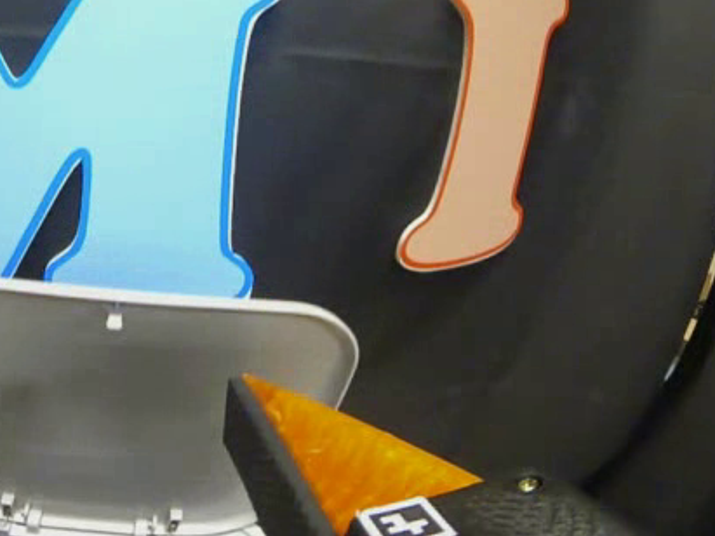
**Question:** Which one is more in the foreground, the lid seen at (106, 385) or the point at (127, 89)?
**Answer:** lid seen at (106, 385)

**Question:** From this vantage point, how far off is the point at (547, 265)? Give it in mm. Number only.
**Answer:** 570

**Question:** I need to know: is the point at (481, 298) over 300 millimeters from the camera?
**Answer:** yes

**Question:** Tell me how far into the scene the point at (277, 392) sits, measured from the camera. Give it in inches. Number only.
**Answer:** 6.0

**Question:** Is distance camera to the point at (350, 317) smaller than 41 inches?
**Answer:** yes

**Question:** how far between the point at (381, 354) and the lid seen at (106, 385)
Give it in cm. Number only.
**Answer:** 35.0

